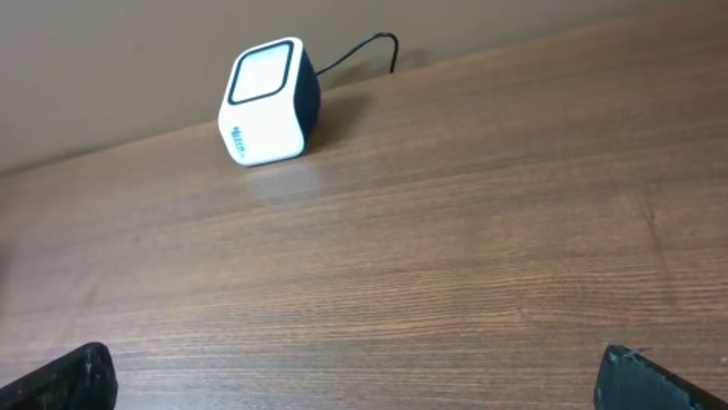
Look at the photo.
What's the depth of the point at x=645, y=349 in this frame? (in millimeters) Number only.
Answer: 239
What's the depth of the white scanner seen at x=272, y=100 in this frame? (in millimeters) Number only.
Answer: 491
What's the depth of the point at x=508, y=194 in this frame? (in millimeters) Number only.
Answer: 356
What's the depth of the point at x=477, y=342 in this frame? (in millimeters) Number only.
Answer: 273
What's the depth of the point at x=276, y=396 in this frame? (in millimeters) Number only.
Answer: 290
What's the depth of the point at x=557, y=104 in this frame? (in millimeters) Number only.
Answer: 425
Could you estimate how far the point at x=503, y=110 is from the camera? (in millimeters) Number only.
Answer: 448
